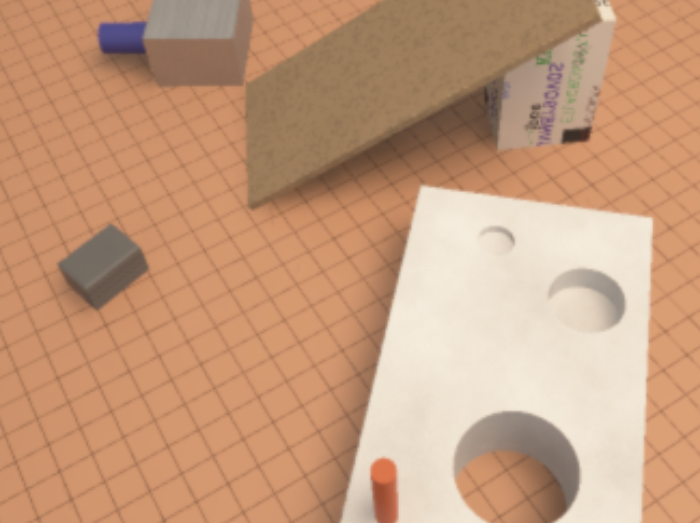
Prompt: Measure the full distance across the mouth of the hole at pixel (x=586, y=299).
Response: 3.7 cm

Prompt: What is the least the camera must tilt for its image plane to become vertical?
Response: 54°

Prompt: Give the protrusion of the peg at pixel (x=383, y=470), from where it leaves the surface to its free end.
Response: 4.7 cm

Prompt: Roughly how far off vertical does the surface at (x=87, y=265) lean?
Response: 89°

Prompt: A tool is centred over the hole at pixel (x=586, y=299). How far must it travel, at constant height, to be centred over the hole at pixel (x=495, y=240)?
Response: 5.5 cm

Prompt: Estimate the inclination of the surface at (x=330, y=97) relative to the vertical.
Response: 58°

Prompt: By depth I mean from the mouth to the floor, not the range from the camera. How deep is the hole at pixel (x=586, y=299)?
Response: 1.7 cm

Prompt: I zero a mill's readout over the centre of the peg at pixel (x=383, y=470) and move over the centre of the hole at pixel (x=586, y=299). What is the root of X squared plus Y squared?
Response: 14.2 cm

